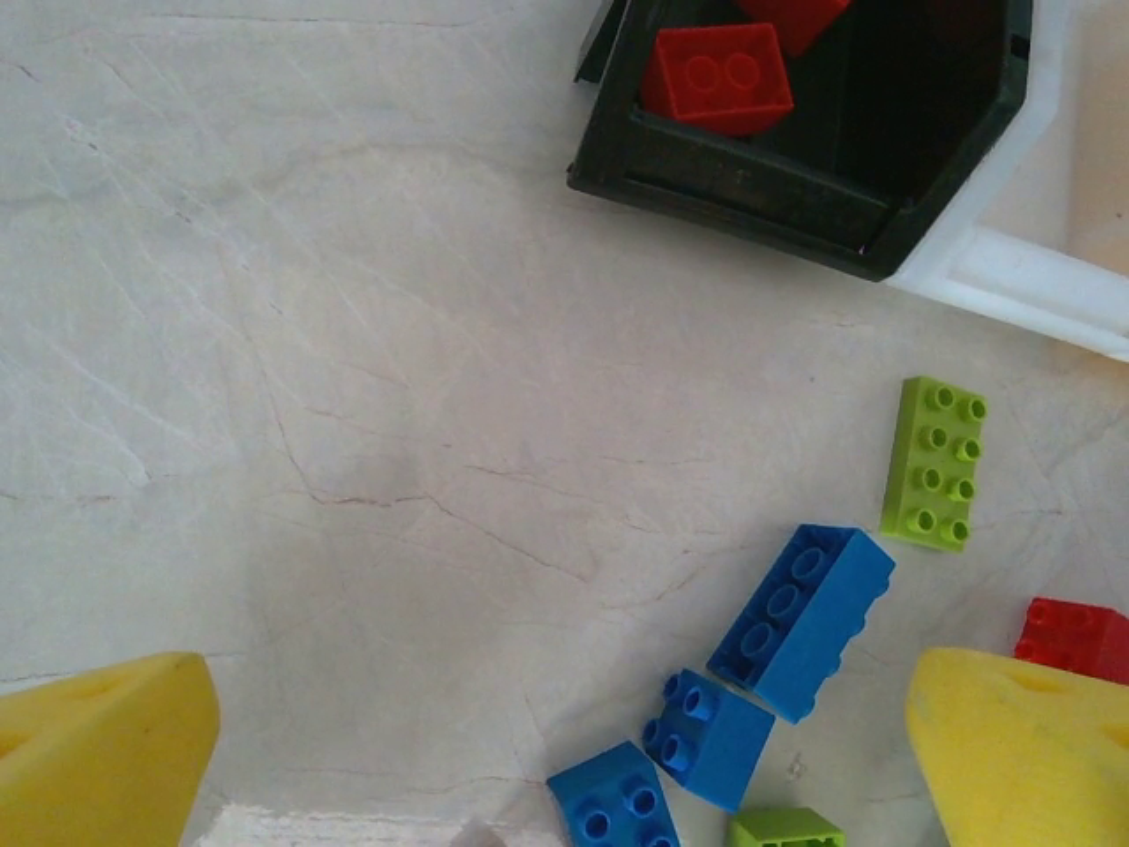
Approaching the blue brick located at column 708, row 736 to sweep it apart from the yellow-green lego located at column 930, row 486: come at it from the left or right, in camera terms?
right

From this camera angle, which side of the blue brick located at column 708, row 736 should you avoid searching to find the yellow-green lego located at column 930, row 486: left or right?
left

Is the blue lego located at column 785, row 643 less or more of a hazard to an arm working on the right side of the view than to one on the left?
more

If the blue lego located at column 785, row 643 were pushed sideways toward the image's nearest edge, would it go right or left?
right

